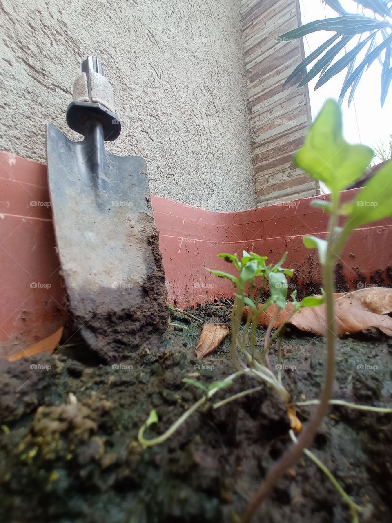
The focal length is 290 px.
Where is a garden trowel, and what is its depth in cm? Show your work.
Pixel: (105, 226)
Edges: (80, 65), (126, 358)
Size in pixels = sqrt((126 - 80)**2 + (358 - 65)**2) = 297 px
True size ~ 22.7 cm
Distance = focal length * true size / size in pixels = 290 * 22.7 / 297 = 22.2 cm
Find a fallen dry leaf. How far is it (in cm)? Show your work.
Pixel: (39, 347)
Edges: (8, 360), (61, 334)
Size in pixels = sqrt((61 - 8)**2 + (360 - 334)**2) = 59 px
True size ~ 3.6 cm
Distance = focal length * true size / size in pixels = 290 * 3.6 / 59 = 17.7 cm
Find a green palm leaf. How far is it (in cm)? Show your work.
Pixel: (341, 63)
Edges: (315, 88), (371, 36)
Size in pixels = sqrt((371 - 315)**2 + (88 - 36)**2) = 76 px
True size ~ 13.4 cm
Distance = focal length * true size / size in pixels = 290 * 13.4 / 76 = 51.1 cm
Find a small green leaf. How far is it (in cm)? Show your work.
Pixel: (332, 151)
Edges: (320, 112), (344, 188)
Size in pixels = sqrt((344 - 320)**2 + (188 - 112)**2) = 80 px
True size ~ 2.6 cm
Distance = focal length * true size / size in pixels = 290 * 2.6 / 80 = 9.4 cm
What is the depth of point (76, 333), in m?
0.179
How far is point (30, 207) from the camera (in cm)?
20.4
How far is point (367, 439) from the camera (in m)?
0.130
